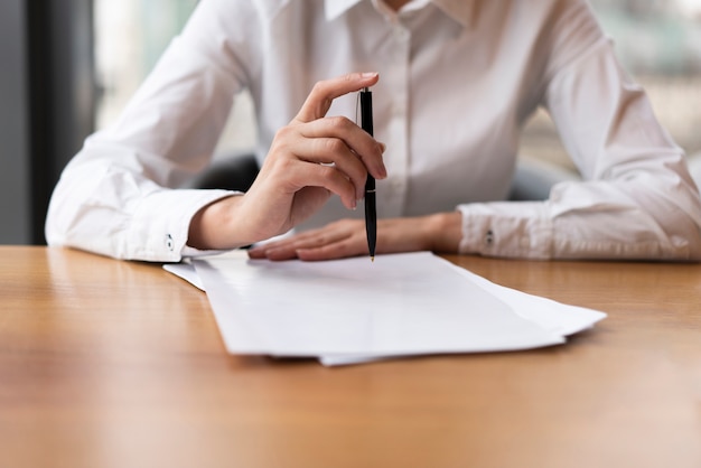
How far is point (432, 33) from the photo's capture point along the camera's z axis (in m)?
1.45

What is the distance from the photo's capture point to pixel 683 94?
9.14 ft

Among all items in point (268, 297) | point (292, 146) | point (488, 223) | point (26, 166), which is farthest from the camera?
point (26, 166)

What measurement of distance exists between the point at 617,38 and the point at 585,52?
1348 millimetres

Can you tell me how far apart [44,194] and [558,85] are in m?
1.47

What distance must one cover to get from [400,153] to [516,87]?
244 mm

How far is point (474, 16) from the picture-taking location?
1.46 m

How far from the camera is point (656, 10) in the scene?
2.68m

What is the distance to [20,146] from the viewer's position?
212 centimetres

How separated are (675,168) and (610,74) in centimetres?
23

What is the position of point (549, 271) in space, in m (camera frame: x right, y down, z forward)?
(0.25, 0.05, 1.00)

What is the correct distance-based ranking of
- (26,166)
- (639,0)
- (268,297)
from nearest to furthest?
(268,297) → (26,166) → (639,0)

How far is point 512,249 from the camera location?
44.6 inches

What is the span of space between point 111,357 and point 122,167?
26.6 inches

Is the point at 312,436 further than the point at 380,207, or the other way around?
the point at 380,207

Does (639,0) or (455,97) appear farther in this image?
(639,0)

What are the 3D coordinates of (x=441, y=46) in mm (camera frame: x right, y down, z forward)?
(168, -344, 1446)

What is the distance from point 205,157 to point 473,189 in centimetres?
52

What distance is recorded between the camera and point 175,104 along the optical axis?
1.31 meters

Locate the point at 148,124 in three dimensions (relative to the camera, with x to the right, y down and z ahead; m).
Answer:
(-0.33, -0.18, 1.28)

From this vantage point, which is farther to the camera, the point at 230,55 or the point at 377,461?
the point at 230,55

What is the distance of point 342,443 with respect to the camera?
410 millimetres

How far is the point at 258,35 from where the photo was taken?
4.60ft
